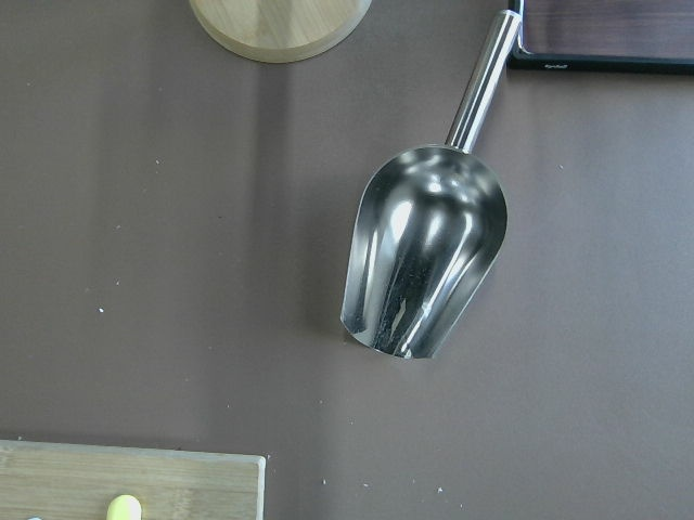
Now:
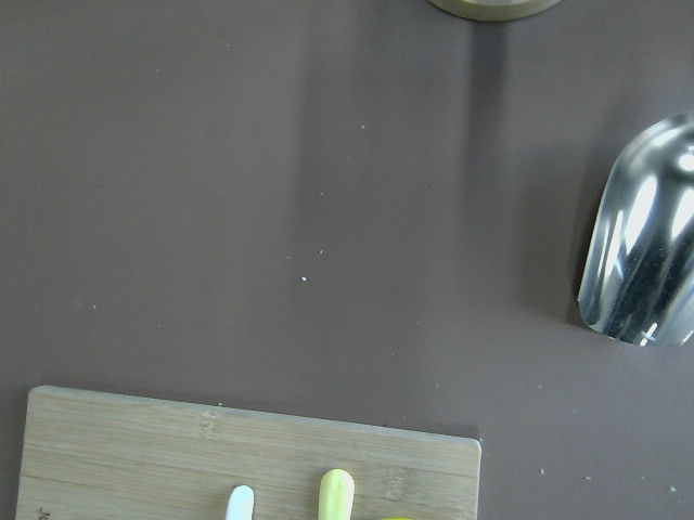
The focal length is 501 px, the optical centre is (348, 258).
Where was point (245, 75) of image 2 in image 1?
[46, 114]
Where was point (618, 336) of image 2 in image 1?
[383, 348]
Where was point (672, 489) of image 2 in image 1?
[439, 489]
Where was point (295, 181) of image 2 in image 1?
[93, 215]
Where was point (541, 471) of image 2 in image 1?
[323, 482]
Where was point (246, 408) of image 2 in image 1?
[45, 441]
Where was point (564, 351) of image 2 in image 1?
[343, 366]
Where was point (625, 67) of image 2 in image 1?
[391, 104]
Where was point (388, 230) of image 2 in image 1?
[181, 258]
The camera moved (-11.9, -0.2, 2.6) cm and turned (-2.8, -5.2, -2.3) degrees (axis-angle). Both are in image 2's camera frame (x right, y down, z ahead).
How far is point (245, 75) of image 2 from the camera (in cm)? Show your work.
In image 1: (46, 114)
Lens distortion: small
Without the rotation = (46, 114) rotated by (2.8, 5.2, 2.3) degrees = (107, 84)
Disparity in x = 107 - 245 = -138 px
Pixels from centre = 107 - 348 = -241 px
Depth = (focal length · move right - pixels from centre · move ahead) / disparity = (501 · (-11.9) - (-241) · 2.6) / (-138) = (-5961.9 - (-626.6)) / (-138) = -5335.3 / (-138) = 38.7 cm
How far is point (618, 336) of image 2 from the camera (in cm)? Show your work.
In image 1: (383, 348)
Lens distortion: small
Without the rotation = (383, 348) rotated by (2.8, 5.2, 2.3) degrees = (425, 326)
Disparity in x = 425 - 618 = -193 px
Pixels from centre = 425 - 348 = 77 px
Depth = (focal length · move right - pixels from centre · move ahead) / disparity = (501 · (-11.9) - 77 · 2.6) / (-193) = (-5961.9 - 200.2) / (-193) = -6162.1 / (-193) = 31.9 cm
